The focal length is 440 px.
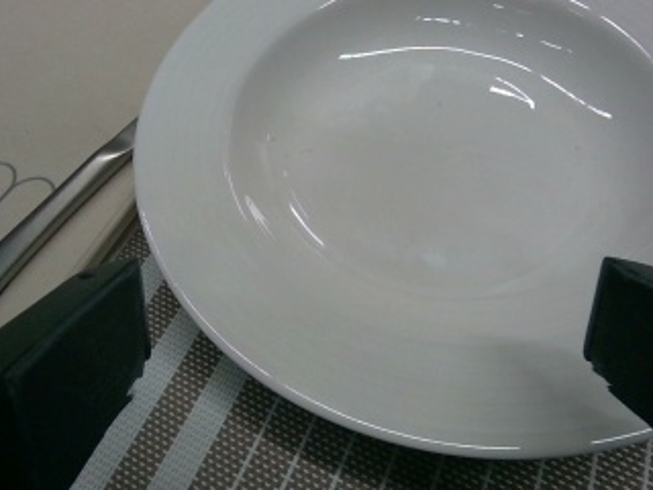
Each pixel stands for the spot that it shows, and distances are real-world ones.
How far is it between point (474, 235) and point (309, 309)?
0.223ft

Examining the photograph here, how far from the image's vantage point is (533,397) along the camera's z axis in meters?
0.107

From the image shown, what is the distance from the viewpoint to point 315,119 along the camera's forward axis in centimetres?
17.9

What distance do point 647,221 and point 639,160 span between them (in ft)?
0.087

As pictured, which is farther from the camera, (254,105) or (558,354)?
(254,105)

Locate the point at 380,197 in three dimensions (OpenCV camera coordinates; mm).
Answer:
(20, -18, 162)

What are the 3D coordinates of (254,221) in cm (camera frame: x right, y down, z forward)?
(-2.3, -0.7, 14.0)

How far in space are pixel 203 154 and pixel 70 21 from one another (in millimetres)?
153

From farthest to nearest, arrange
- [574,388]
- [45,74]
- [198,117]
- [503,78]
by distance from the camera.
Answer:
[45,74], [503,78], [198,117], [574,388]

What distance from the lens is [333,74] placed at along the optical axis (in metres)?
0.187

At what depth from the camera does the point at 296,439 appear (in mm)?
131

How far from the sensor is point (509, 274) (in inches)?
5.75

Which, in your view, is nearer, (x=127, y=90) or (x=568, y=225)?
(x=568, y=225)

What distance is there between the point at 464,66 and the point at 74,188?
0.552 feet

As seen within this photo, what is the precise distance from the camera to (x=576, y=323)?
0.126 m

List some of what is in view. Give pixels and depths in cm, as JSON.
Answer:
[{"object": "plate", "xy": [464, 205], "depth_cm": 16.0}]

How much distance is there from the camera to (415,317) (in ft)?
0.446

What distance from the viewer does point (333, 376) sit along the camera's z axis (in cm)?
10.8
